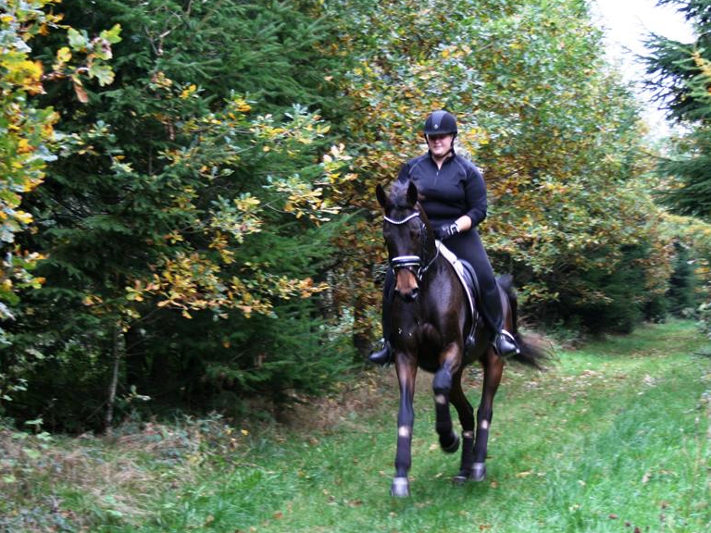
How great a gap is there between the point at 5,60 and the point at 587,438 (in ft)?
27.2

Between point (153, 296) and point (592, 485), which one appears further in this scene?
point (153, 296)

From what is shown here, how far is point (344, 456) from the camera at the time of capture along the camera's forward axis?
10.6m

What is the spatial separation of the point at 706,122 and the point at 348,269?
7906 mm

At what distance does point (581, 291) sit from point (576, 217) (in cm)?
998

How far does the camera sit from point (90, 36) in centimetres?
927

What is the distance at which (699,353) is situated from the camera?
651 inches

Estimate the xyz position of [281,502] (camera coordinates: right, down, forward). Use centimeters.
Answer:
(-71, 227, 852)

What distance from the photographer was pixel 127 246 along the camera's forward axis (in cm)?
933

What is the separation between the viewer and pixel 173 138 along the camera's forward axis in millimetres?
9319

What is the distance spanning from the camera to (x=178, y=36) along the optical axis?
30.7 feet

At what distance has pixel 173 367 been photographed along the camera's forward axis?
11.1 m

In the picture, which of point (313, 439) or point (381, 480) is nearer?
point (381, 480)

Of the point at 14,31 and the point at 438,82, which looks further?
the point at 438,82

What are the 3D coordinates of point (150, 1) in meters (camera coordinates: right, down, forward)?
(-2.09, -2.71, 9.08)

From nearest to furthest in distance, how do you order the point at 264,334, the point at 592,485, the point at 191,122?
1. the point at 592,485
2. the point at 191,122
3. the point at 264,334

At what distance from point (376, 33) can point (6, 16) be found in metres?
9.05

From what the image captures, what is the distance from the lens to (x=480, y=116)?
14367mm

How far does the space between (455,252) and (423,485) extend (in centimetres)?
237

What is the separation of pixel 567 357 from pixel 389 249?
1870 cm

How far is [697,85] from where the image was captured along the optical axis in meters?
17.1

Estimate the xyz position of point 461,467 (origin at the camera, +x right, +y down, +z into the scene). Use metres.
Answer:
(1.09, 2.06, 8.93)

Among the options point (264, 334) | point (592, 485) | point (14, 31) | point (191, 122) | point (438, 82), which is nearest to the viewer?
point (14, 31)
